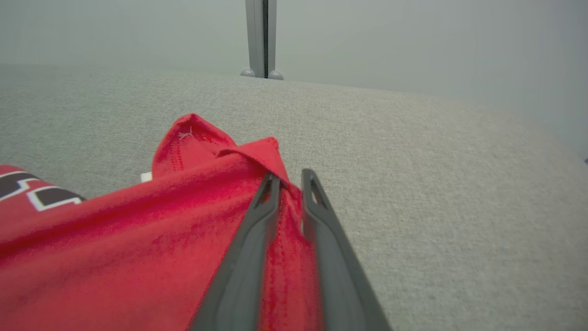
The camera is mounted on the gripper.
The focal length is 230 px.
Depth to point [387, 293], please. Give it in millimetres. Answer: 116 mm
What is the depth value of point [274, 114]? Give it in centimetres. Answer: 22.6 cm
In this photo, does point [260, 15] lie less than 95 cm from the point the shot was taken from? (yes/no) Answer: yes
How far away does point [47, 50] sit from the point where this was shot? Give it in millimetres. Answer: 559 mm
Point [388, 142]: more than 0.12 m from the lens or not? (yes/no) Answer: yes
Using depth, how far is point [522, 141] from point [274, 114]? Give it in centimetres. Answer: 26.9 cm
